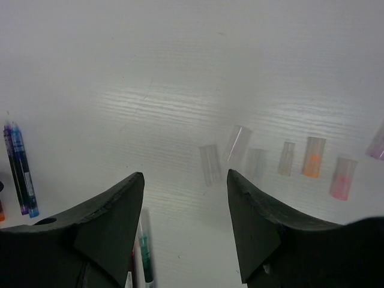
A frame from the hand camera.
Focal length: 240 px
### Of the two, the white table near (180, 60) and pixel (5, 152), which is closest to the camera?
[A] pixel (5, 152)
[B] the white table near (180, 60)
B

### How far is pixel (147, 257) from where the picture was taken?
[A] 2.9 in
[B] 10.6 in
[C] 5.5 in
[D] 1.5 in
B

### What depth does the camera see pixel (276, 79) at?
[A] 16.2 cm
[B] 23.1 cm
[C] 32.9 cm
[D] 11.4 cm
B

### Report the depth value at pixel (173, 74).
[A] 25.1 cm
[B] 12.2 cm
A

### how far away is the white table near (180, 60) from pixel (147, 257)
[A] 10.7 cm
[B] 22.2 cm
B

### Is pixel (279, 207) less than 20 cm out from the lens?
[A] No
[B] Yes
B

